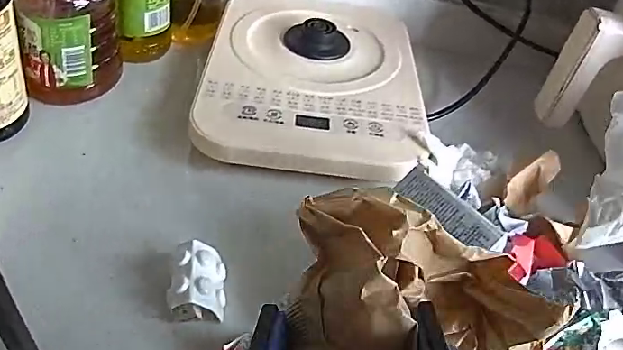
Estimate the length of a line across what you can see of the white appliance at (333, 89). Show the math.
True size ≈ 16.8 cm
Edges: (204, 72), (422, 101)
Apparent size = √((422 - 204)² + (101 - 72)²) = 220 px
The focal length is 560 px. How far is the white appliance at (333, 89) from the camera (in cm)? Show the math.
Depth = focal length × true size / apparent size = 560 × 16.8 / 220 = 42.8 cm
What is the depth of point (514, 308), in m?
0.135
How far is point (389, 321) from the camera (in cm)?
10.9
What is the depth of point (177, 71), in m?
0.445
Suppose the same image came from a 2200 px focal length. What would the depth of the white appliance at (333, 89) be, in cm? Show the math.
Depth = focal length × true size / apparent size = 2200 × 16.8 / 220 = 168.0 cm
